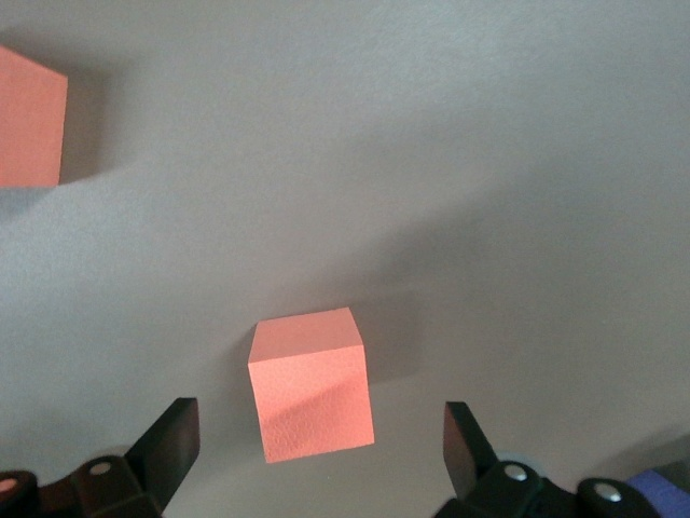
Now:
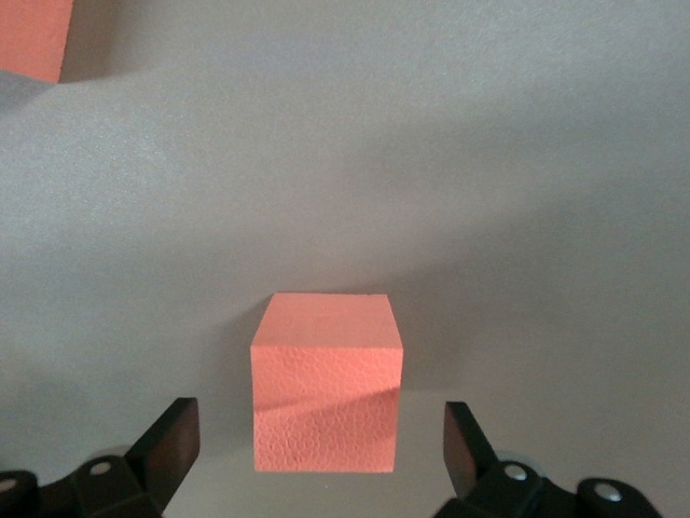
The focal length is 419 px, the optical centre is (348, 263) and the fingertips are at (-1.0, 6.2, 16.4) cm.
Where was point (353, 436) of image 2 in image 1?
[338, 419]
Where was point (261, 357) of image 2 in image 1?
[257, 371]
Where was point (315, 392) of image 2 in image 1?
[303, 391]
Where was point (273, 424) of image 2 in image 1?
[275, 422]
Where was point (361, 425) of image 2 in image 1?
[343, 409]
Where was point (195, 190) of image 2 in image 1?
[181, 250]
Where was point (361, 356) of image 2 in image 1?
[332, 356]
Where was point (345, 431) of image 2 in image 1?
[331, 416]
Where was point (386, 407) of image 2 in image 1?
[359, 391]
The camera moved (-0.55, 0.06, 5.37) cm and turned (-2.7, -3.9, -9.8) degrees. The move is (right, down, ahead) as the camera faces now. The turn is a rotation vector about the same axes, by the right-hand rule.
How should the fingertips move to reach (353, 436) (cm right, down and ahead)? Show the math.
Match in image 1: (338, 419)
Lens distortion: small
Without the rotation = (338, 419) rotated by (2.7, 3.9, 9.8) degrees = (342, 395)
Parallax in y = 395 − 436 = -41 px
Pixels from centre = 395 − 263 = 132 px
Depth = (focal length × move down − pixels from centre × move ahead) / parallax = (419 × 0.06 − 132 × 5.37) / (-41) = (25.14 − 708.84) / (-41) = -683.7 / (-41) = 16.7 cm
Right of the camera = (x − centre x) × depth / focal length = (353 − 348) × 16.7 / 419 = 0.2 cm
Down from the camera = (y − centre y) × depth / focal length = (436 − 263) × 16.7 / 419 = 6.9 cm
From the fingertips = (right, down, depth) − fingertips = (0.2, 6.9, 16.7) − (-1.0, 6.2, 16.4) = (1.2, 0.7, 0.3) cm
If I closed now, would that point be between the fingertips? yes
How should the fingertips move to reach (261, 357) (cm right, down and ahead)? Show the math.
Match in image 1: (257, 371)
Lens distortion: small
Without the rotation = (257, 371) rotated by (2.7, 3.9, 9.8) degrees = (272, 335)
Parallax in y = 335 − 357 = -22 px
Pixels from centre = 335 − 263 = 72 px
Depth = (focal length × move down − pixels from centre × move ahead) / parallax = (419 × 0.06 − 72 × 5.37) / (-22) = (25.14 − 386.64) / (-22) = -361.5 / (-22) = 16.4 cm
Right of the camera = (x − centre x) × depth / focal length = (261 − 348) × 16.4 / 419 = -3.4 cm
Down from the camera = (y − centre y) × depth / focal length = (357 − 263) × 16.4 / 419 = 3.7 cm
From the fingertips = (right, down, depth) − fingertips = (-3.4, 3.7, 16.4) − (-1.0, 6.2, 16.4) = (-2.4, -2.5, 0.0) cm
If I closed now, would that point be between the fingertips? no
